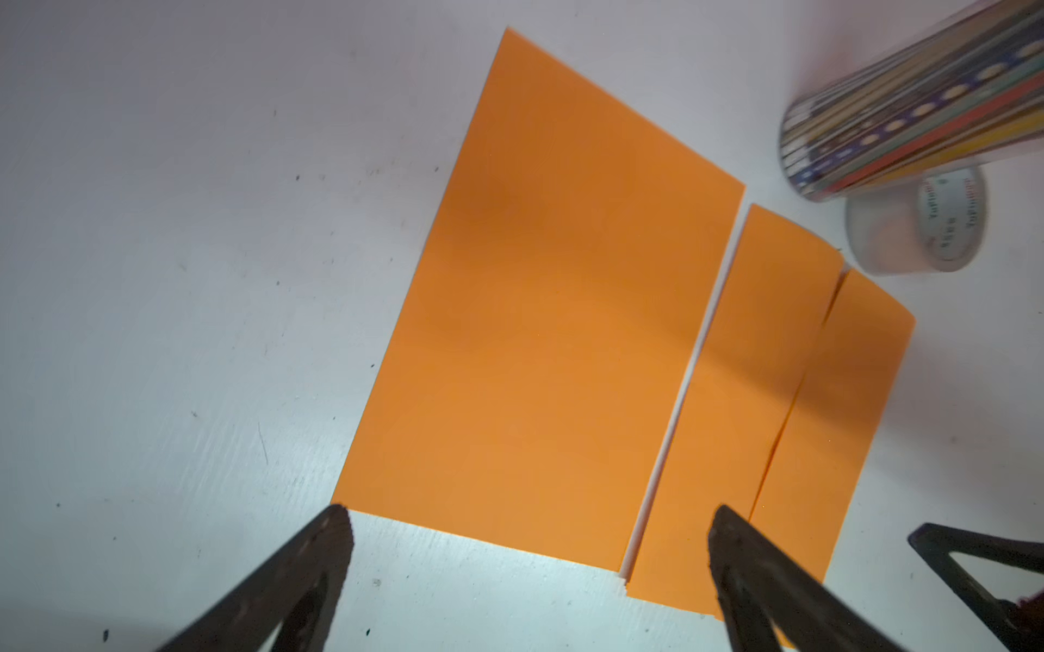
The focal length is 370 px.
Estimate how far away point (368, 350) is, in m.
0.218
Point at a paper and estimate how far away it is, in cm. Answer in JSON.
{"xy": [861, 347], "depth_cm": 33.2}
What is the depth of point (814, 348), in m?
0.316
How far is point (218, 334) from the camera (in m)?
0.197
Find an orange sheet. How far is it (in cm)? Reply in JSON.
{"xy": [505, 446], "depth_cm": 24.4}
